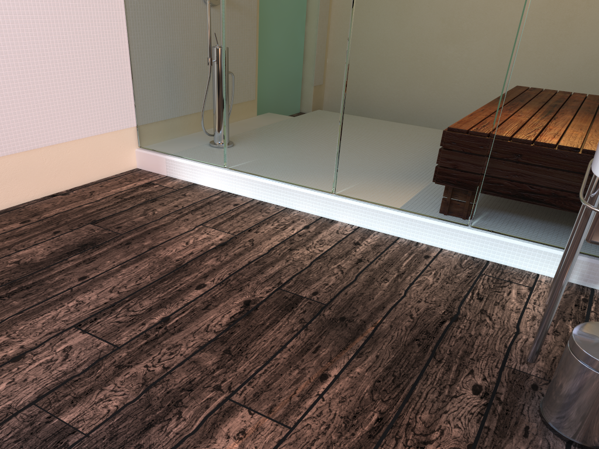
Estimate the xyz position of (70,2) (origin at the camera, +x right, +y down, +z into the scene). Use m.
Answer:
(-1.13, -1.20, 2.56)

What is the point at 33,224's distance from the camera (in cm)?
242

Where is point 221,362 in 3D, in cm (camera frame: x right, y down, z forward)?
(-24, 37, 161)

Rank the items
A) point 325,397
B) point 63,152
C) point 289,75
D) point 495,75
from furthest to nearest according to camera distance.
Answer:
point 63,152
point 289,75
point 495,75
point 325,397

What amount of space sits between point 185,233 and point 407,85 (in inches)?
47.1

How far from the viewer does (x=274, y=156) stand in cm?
272

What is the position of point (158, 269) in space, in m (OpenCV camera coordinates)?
(-0.57, 0.10, 2.10)

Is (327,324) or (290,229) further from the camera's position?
(290,229)

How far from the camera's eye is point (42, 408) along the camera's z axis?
1.40 metres

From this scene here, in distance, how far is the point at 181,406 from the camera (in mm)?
1439

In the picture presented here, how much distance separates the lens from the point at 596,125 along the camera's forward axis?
193 centimetres

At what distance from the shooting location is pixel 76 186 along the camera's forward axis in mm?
2901

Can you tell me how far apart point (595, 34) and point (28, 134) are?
2.50m

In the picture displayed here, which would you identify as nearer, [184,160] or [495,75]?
[495,75]

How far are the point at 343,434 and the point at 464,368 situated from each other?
1.63ft

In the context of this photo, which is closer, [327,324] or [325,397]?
[325,397]

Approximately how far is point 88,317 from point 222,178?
4.38 ft

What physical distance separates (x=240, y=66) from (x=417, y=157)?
1011 millimetres

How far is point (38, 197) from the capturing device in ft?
8.91

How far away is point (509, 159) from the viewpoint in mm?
2133

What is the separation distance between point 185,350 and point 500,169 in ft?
4.80

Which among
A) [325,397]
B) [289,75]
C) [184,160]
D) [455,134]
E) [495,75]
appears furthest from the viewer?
[184,160]

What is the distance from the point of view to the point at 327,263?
2224mm
